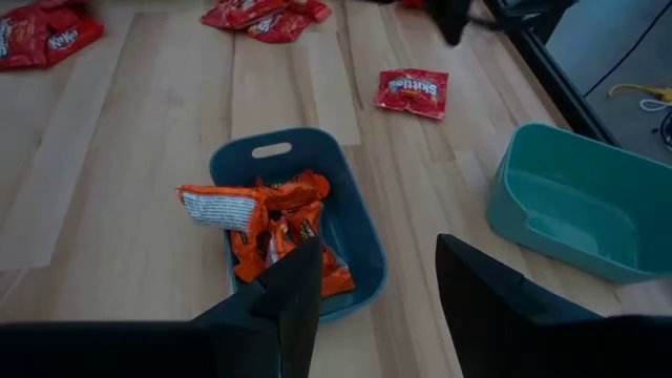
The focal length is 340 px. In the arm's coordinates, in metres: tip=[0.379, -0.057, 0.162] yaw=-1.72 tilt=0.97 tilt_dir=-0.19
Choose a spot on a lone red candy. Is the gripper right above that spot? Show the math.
Lone red candy: pixel (413, 89)
Going straight down, the gripper lands at: (342, 351)
Offset right in the image ≈ 0.082 m
Offset up in the image ≈ 0.274 m
Image right, in the arm's axes = (cos(yaw), sin(yaw)) = (cos(-1.72), sin(-1.72)) = (-0.149, -0.989)
Image up, in the arm's axes = (-sin(yaw), cos(yaw)) = (0.989, -0.149)
Move = offset right · image right + offset up · image up = 0.082 · (-0.149, -0.989) + 0.274 · (0.989, -0.149) = (0.259, -0.122) m
Target = tip + move = (0.379, -0.057) + (0.259, -0.122) = (0.638, -0.179) m
Distance to move = √(0.259² + (-0.122)²) = 0.286 m
Lined up (within 0.02 m)? 0.286 ≥ 0.02, so no
